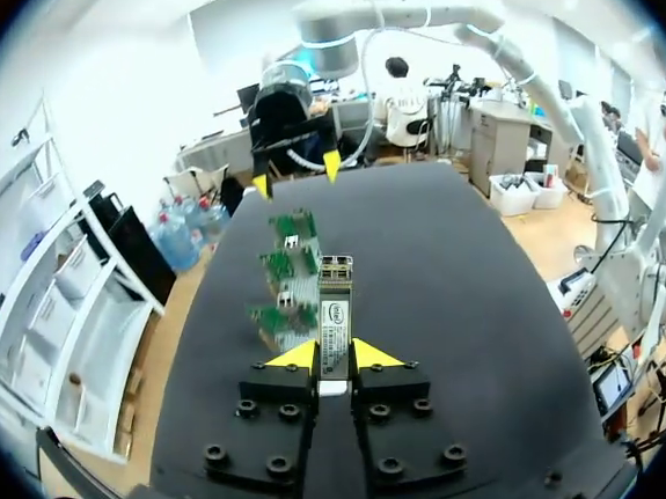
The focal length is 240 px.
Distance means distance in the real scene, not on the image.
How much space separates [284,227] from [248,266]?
201mm

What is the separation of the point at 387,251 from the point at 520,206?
5.878 feet

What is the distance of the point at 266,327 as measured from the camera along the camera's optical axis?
0.747 ft

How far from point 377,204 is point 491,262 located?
1.002 feet

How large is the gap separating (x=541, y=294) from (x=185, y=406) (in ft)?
2.03

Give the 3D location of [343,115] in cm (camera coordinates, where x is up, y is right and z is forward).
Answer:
(155.5, 12.0, 251.8)

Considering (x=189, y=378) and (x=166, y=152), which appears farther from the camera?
(x=166, y=152)

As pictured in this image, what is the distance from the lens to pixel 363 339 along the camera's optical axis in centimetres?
33.2

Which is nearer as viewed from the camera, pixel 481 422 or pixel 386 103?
pixel 481 422

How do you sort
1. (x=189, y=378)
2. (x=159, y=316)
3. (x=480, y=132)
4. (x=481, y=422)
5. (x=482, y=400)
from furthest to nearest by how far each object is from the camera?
(x=480, y=132) → (x=159, y=316) → (x=189, y=378) → (x=482, y=400) → (x=481, y=422)

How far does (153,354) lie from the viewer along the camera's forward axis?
45.03 inches

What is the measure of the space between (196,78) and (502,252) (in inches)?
142.45

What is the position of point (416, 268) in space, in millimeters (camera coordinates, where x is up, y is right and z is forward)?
(-33, 148, 414)

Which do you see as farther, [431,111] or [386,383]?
[431,111]

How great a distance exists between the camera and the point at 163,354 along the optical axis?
1145mm

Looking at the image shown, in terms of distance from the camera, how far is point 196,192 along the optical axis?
1.95 m

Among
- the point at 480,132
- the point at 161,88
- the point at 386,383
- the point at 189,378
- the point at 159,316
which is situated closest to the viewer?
the point at 386,383

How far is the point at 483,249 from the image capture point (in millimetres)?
412

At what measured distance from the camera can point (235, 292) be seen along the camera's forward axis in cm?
44.3

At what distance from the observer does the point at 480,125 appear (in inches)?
62.17

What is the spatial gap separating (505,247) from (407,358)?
0.31 meters

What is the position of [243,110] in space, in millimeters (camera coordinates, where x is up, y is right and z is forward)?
(1612, -1035, 2361)

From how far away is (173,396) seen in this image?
11.00 inches
